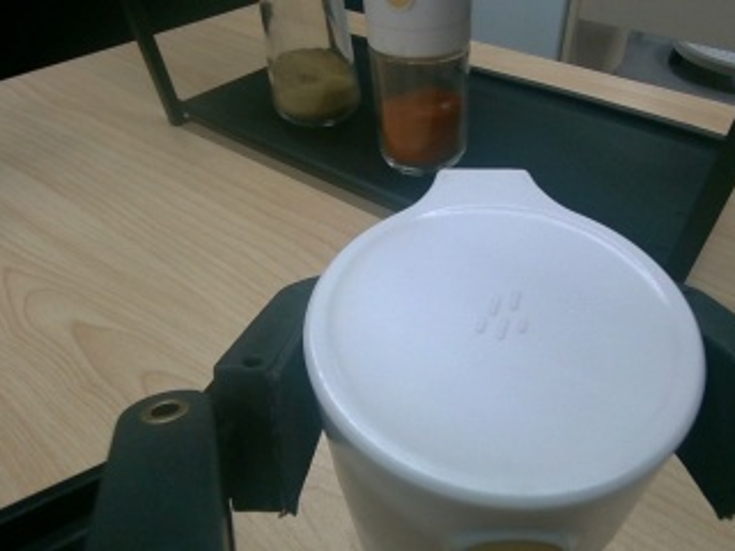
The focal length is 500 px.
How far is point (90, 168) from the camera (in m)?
0.39
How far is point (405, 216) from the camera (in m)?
0.09
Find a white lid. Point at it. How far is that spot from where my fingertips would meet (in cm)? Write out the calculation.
Where the fingertips would meet: at (480, 305), depth ≈ 11.2 cm
White lid: at (506, 359), depth ≈ 6.9 cm
Ahead = object depth - fingertip depth = 6.9 - 11.2 = -4.3 cm
Right of the fingertips ≈ 0.0 cm
Down from the fingertips ≈ 0.5 cm
Distance = √(ahead² + right² + down²) = √((-4.3)² + 0.0² + 0.5²) = 4.3 cm
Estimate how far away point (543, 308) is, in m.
0.07
